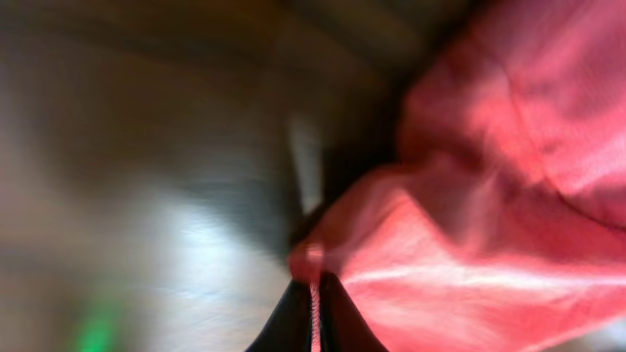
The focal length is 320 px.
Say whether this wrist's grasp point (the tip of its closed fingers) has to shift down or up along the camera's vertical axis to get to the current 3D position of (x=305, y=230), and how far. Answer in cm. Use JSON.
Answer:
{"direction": "up", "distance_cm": 2.0}

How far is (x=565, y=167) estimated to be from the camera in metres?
0.079

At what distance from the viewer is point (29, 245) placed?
6.7cm

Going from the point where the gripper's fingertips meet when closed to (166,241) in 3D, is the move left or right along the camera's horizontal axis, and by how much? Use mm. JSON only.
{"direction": "left", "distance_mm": 34}

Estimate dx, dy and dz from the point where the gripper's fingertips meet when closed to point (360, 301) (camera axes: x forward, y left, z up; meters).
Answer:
(0.009, -0.016, -0.007)

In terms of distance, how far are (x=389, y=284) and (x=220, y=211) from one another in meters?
0.059

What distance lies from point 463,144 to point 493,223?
0.034 m

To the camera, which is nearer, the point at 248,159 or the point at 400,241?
the point at 248,159

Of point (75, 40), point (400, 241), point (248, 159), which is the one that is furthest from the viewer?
point (400, 241)

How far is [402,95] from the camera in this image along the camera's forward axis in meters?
0.061

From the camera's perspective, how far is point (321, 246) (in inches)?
3.26

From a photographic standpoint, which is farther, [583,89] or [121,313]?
[121,313]

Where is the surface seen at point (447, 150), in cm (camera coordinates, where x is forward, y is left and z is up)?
(7.2, -3.0, 0.6)

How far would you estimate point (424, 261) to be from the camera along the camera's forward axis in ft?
0.311

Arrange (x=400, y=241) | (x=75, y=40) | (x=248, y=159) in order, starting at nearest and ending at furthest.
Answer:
(x=75, y=40), (x=248, y=159), (x=400, y=241)

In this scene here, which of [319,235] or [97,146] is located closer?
[97,146]

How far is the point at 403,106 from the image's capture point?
6.3 centimetres

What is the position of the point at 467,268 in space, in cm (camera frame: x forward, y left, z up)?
(10.2, -4.9, -3.0)

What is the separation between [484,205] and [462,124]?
0.030 meters

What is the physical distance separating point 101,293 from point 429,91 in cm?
9.5

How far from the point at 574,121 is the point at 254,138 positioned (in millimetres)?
69

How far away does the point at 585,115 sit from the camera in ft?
0.222

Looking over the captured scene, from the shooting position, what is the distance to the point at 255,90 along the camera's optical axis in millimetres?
54

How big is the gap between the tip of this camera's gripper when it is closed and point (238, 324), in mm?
36

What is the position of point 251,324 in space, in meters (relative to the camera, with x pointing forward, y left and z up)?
(0.114, 0.023, -0.053)

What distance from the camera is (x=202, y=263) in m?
0.084
